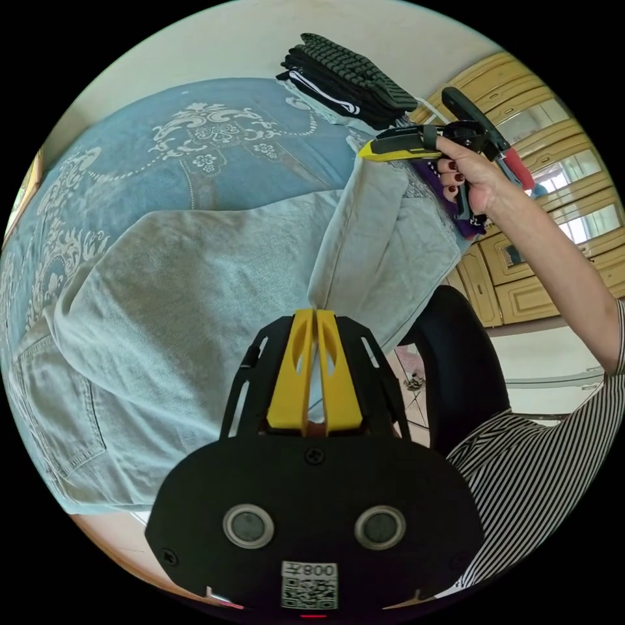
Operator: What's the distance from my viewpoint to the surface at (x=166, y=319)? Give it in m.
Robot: 0.136m
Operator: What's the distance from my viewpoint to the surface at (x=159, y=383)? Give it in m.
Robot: 0.128m
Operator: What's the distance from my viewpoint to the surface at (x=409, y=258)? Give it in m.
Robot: 0.331m
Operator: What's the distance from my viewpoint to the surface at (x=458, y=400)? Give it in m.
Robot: 0.352m
